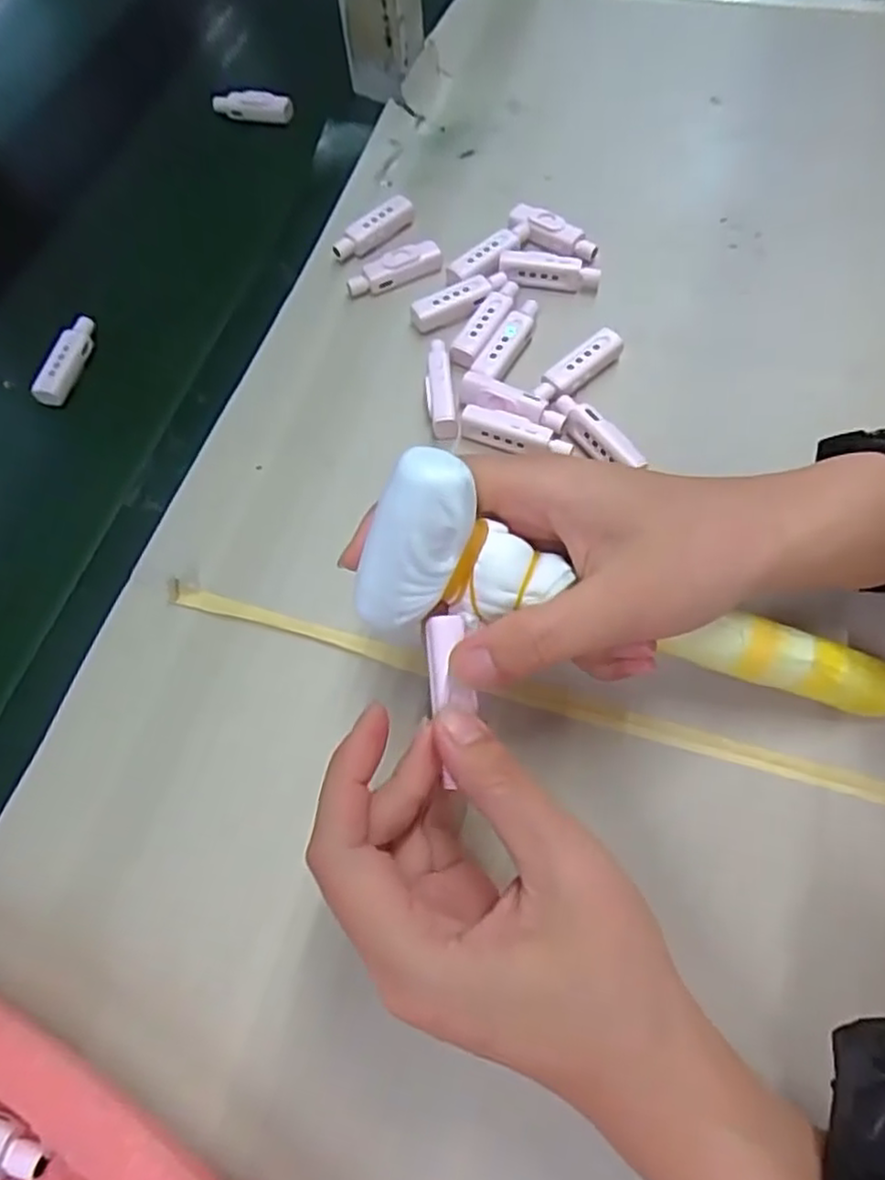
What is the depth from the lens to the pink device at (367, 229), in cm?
42.5
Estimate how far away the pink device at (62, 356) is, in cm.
40.5
